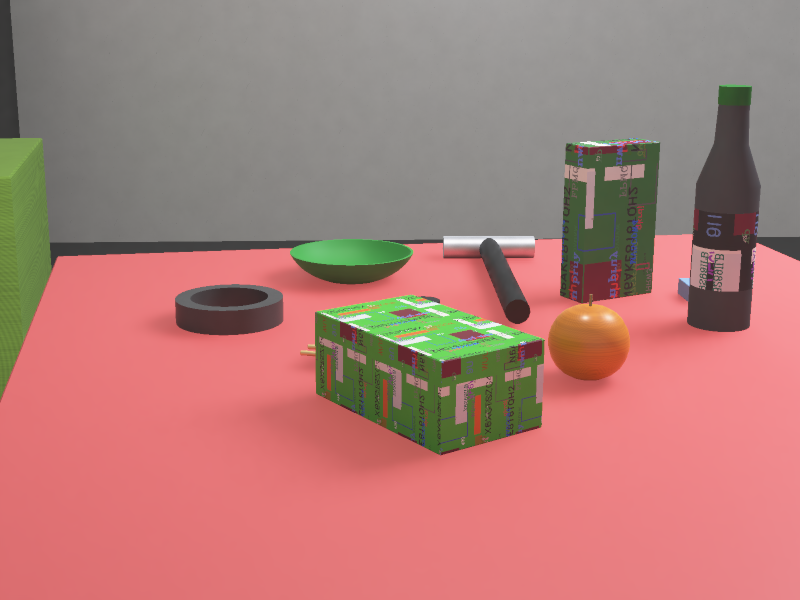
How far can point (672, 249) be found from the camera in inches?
59.98

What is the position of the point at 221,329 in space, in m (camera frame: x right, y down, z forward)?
(-0.168, 0.028, 1.138)

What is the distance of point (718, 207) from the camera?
1131 millimetres

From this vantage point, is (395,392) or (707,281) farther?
(707,281)

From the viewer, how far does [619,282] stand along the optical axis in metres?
1.278

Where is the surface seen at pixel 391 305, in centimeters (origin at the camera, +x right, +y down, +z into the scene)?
(-0.7, 0.4, 97.6)

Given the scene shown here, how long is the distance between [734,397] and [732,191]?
238mm

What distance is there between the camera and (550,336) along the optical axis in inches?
39.62

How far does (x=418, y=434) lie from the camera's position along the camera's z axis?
34.08 inches

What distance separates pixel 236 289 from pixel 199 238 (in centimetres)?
345.2

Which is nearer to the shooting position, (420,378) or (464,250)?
(420,378)

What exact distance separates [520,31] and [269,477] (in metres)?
3.883

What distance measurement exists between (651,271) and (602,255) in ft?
0.238

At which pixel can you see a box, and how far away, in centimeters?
(430, 371), 84.2 centimeters

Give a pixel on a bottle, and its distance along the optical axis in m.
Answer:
[725,222], 1.132 m

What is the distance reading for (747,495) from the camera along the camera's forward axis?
30.86 inches

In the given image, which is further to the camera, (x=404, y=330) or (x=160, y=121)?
(x=160, y=121)

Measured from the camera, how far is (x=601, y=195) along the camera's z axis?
48.82 inches

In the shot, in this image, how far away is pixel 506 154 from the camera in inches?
181.17
